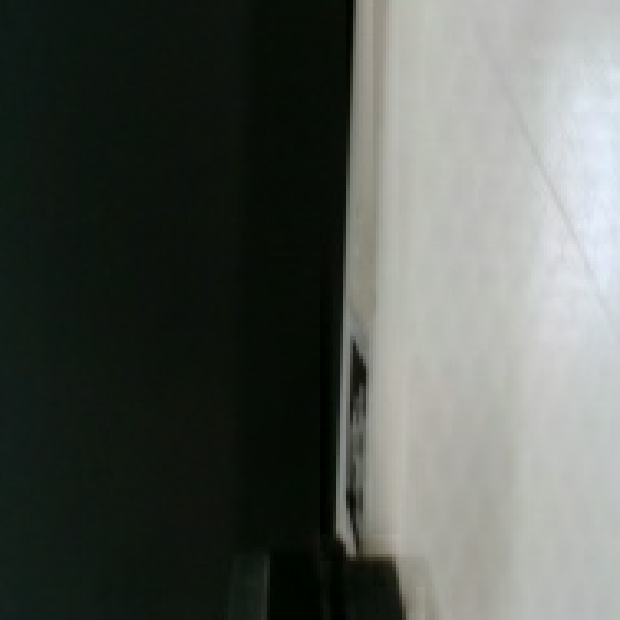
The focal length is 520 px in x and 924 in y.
pixel 529,14 depth estimate (millimeters)	109
pixel 608,568 depth estimate (millimeters)	119
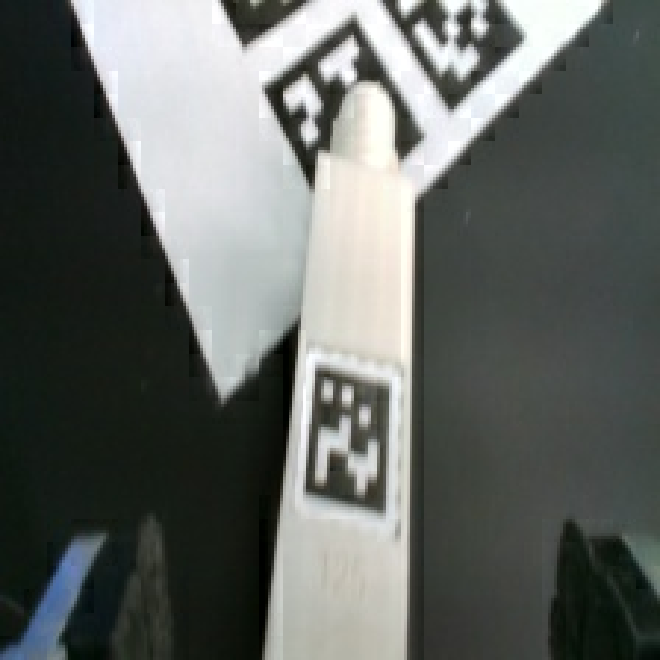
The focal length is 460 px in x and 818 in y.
pixel 496,254 depth estimate (millimeters)	171
pixel 151,266 depth estimate (millimeters)	159
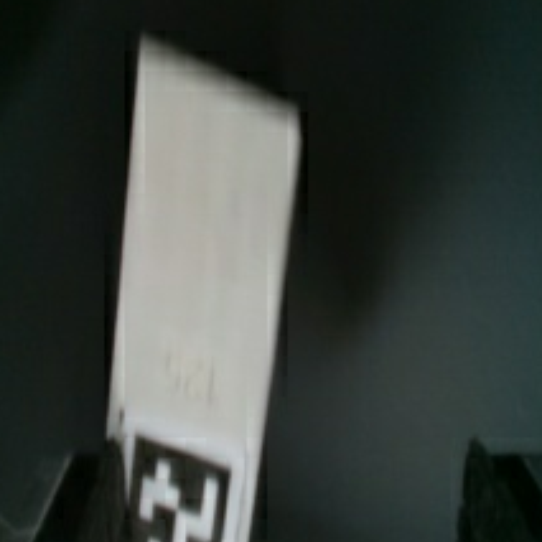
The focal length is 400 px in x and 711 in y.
pixel 29,47 depth estimate (millimeters)	103
pixel 110,44 depth estimate (millimeters)	104
